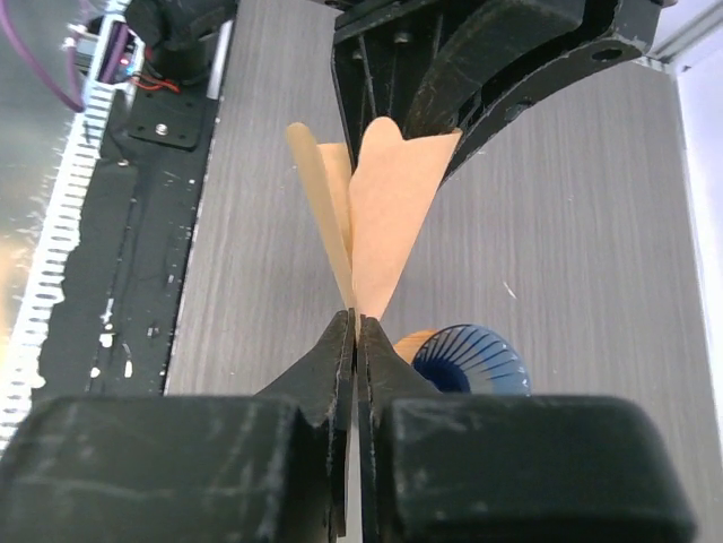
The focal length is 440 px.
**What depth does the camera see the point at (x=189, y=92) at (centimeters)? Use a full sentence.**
Relative to the camera, the point at (x=189, y=92) sits at a depth of 47.9 cm.

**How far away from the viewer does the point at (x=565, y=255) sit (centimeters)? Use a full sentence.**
From where the picture was taken, the point at (x=565, y=255) is about 58.5 cm away.

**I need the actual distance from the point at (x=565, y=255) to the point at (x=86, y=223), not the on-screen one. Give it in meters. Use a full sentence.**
In the real scene, the point at (x=565, y=255) and the point at (x=86, y=223) are separated by 0.559 m, point to point.

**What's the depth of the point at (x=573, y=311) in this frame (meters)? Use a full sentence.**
The depth of the point at (x=573, y=311) is 0.567 m.

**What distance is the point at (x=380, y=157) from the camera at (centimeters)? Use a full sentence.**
In this image, the depth of the point at (x=380, y=157) is roughly 14.7 cm.

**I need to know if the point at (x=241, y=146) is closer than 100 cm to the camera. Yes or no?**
yes

